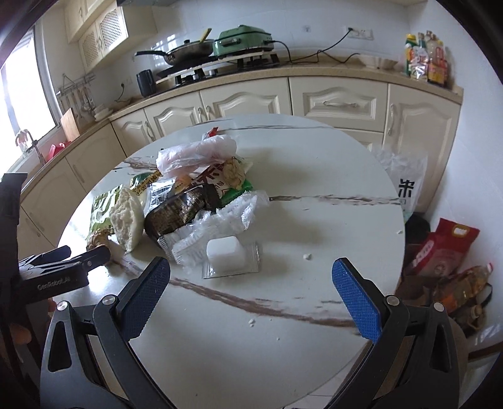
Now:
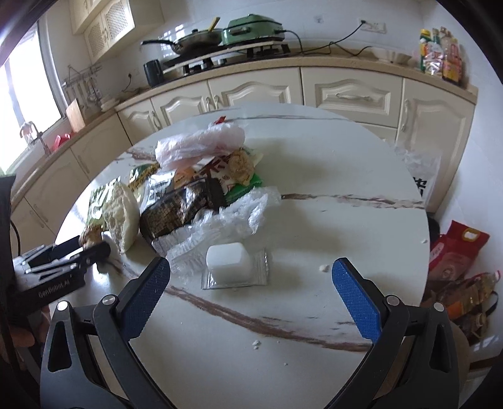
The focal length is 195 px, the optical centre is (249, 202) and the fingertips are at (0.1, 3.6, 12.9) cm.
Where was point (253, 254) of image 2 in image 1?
[246, 246]
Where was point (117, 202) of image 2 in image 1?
[124, 206]
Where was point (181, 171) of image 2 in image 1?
[179, 179]
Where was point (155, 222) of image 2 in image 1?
[160, 222]
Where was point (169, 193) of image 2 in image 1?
[171, 197]
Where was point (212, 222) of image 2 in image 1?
[210, 221]
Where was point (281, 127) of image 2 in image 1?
[270, 137]
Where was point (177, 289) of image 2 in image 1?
[180, 280]
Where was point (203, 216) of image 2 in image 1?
[202, 216]
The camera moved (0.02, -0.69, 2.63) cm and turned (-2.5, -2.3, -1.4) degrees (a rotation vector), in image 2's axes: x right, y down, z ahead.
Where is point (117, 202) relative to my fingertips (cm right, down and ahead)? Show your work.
Match in image 1: (124, 206)
Lens distortion: too large to triangulate
Depth by eye ≈ 15.4 cm
Right of the camera ≈ -12.5 cm
Down from the camera ≈ 0.0 cm
From the fingertips = (right, down, depth) - fingertips = (-12.5, 0.0, 15.4) - (0.1, 3.6, 12.9) = (-12.6, -3.6, 2.5) cm
Is that point where the fingertips would close? no
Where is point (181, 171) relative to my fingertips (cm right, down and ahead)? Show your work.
Match in image 1: (179, 179)
Lens distortion: small
Corrected for the turn = (179, 179) rotated by (2.5, 2.3, 1.4) degrees = (188, 169)
Parallax in x = 188 - 181 = 7 px, too small to triangulate
Depth by eye ≈ 19.3 cm
Right of the camera ≈ -7.1 cm
Down from the camera ≈ -3.2 cm
From the fingertips = (right, down, depth) - fingertips = (-7.1, -3.2, 19.3) - (0.1, 3.6, 12.9) = (-7.2, -6.8, 6.4) cm
Is that point where the fingertips would close? no
